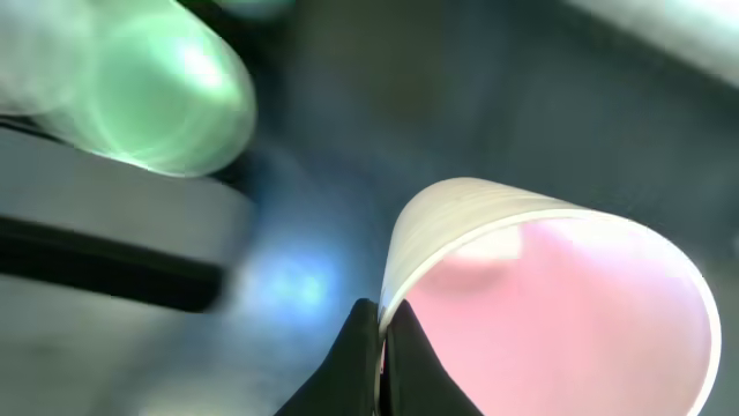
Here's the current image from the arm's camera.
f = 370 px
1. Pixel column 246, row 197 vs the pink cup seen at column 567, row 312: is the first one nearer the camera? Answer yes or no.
No
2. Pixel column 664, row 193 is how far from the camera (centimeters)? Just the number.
34.9
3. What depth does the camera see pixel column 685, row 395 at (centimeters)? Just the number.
10.0
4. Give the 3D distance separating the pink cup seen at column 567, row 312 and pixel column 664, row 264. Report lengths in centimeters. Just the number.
3.9
